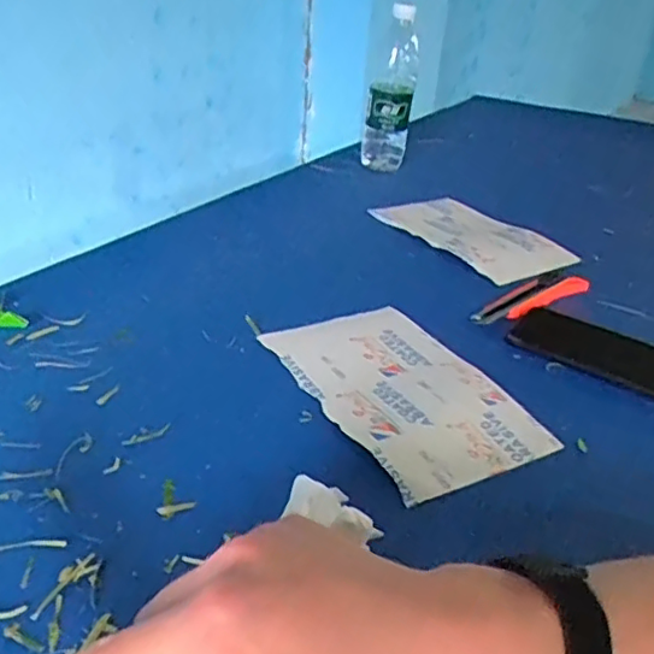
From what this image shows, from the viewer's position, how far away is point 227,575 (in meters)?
0.247

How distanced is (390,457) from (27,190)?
1437 mm

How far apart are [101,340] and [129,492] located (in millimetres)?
190

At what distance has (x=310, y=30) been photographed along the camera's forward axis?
2119 mm

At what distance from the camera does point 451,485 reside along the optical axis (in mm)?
458

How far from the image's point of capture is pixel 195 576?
0.250m

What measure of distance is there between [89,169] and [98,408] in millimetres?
1504

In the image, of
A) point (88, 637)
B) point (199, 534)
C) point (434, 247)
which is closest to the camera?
point (88, 637)

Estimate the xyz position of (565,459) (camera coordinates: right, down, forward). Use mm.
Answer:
(174, 96, 494)

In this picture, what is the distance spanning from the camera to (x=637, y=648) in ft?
0.941

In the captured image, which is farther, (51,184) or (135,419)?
(51,184)

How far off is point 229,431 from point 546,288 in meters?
0.376

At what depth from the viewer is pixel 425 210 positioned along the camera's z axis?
93.1 cm

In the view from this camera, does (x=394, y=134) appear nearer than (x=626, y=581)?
No

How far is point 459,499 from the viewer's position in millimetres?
450

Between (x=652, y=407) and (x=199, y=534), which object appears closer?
(x=199, y=534)

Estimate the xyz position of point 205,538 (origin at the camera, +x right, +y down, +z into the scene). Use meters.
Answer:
(-0.072, 0.126, 0.404)

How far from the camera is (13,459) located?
0.452m

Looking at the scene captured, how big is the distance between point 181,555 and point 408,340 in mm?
300

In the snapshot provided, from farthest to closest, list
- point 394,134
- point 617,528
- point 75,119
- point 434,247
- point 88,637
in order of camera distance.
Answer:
point 75,119 → point 394,134 → point 434,247 → point 617,528 → point 88,637

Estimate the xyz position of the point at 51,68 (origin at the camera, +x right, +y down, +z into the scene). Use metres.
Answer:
(-0.784, -0.736, 1.967)

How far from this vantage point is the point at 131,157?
1929 millimetres

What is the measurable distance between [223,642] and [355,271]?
58.2 centimetres
